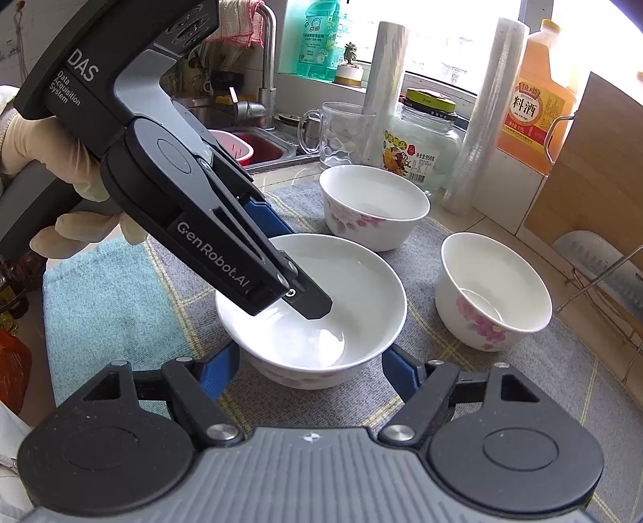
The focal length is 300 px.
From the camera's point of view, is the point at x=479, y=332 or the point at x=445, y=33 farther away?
the point at x=445, y=33

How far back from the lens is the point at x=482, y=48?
about 15.2 inches

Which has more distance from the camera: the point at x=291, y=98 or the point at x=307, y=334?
the point at x=291, y=98

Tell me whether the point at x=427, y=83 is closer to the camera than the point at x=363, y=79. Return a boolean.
true

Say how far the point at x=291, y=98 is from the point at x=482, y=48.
about 18.3 inches

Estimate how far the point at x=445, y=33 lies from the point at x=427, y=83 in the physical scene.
about 5.3 inches

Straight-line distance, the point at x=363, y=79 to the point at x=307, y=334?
about 25.9 inches

